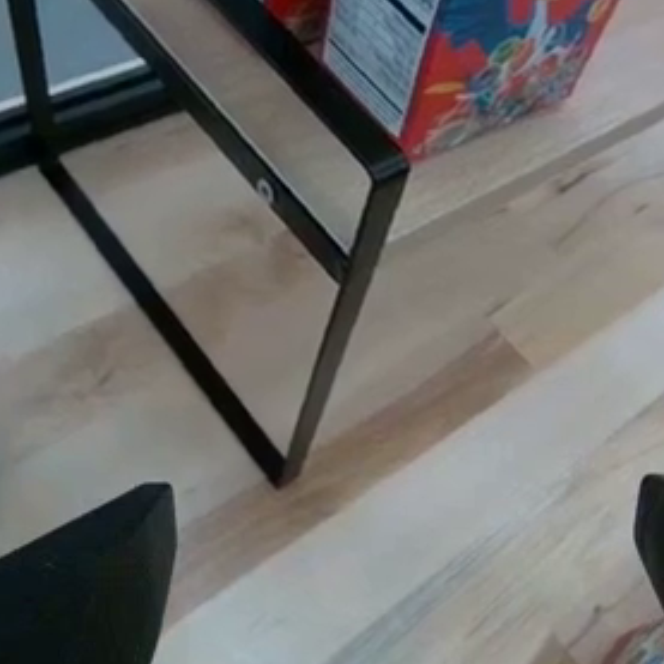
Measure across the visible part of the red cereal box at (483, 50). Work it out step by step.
Real span ≈ 7.9 cm
Edges: (324, 50), (593, 50)
Span in the image = 593 − 324 = 269 px
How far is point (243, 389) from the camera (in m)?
0.342
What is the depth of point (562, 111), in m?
0.244
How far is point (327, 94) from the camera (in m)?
0.180
